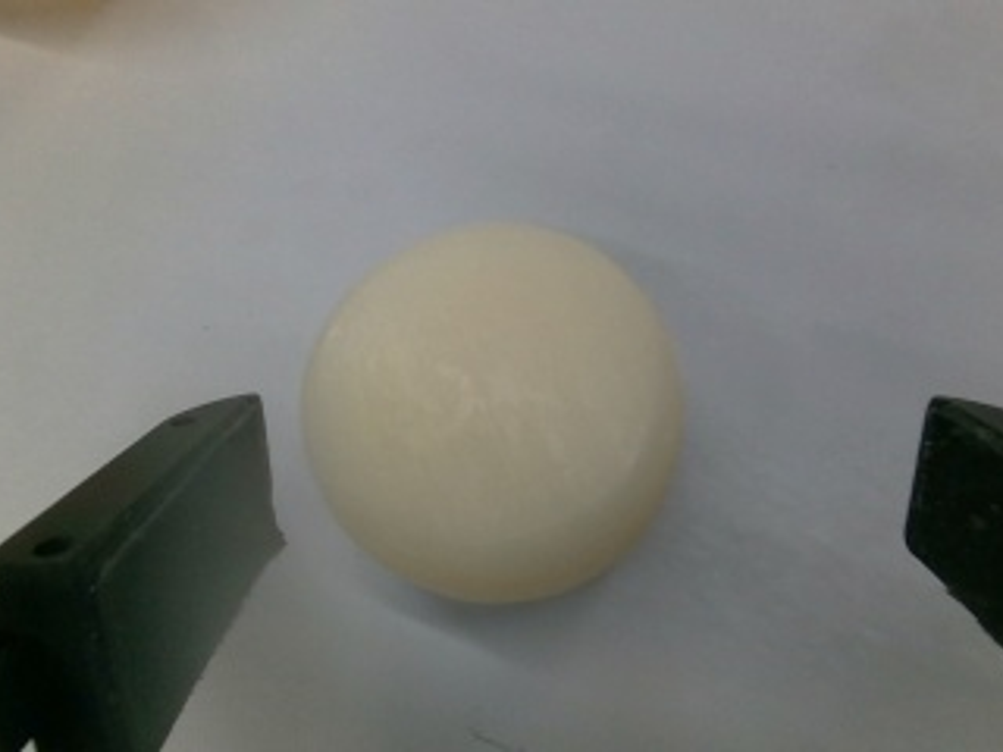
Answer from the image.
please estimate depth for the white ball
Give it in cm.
11.0 centimeters
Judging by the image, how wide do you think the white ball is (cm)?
6.4 centimeters
